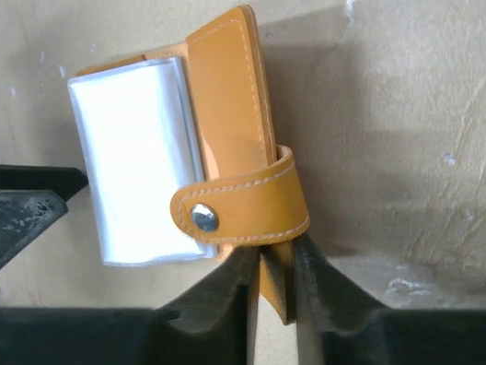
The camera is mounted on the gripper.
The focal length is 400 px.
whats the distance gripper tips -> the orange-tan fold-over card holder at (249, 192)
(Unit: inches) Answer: 1.5
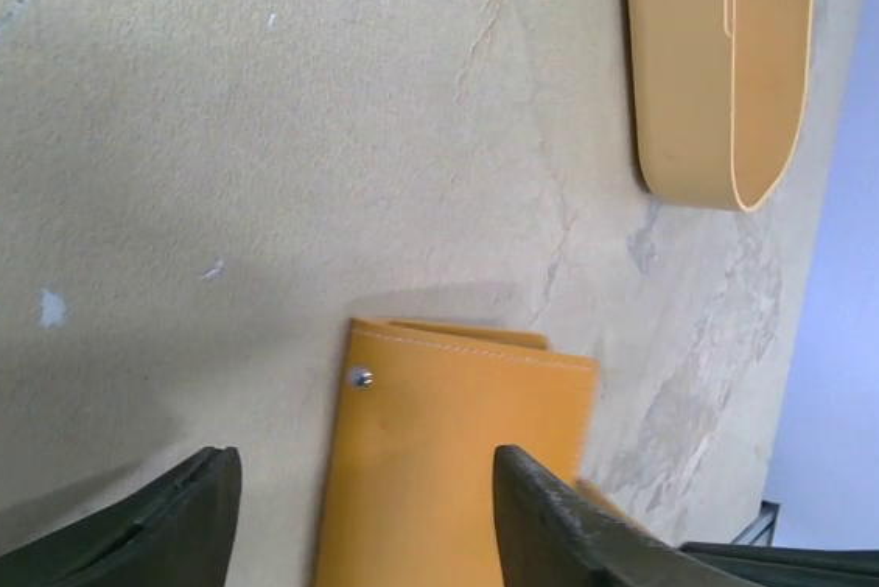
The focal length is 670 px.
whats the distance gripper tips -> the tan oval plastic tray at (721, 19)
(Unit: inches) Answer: 8.2
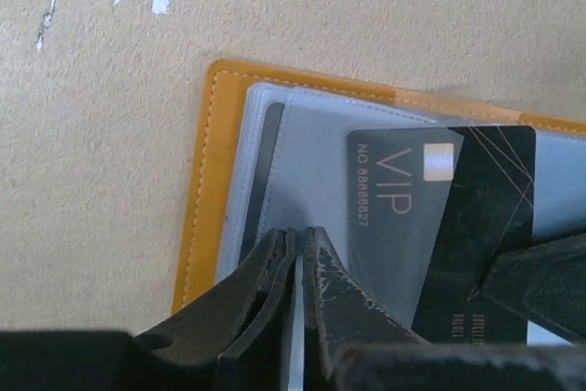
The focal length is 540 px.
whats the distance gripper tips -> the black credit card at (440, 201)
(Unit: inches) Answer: 1.8
